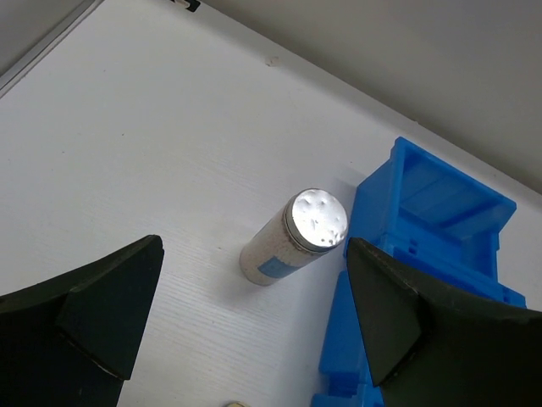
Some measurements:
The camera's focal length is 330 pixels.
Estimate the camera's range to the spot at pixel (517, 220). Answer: 63.7 centimeters or so.
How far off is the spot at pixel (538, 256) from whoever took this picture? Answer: Somewhere near 61.5 centimeters.
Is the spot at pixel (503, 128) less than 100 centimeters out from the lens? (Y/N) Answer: Y
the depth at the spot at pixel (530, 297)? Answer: It's 56.2 centimeters away.
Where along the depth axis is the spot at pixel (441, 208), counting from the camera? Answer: Depth: 50.6 centimeters.
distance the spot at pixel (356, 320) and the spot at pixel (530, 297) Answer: Close to 41.5 centimeters.
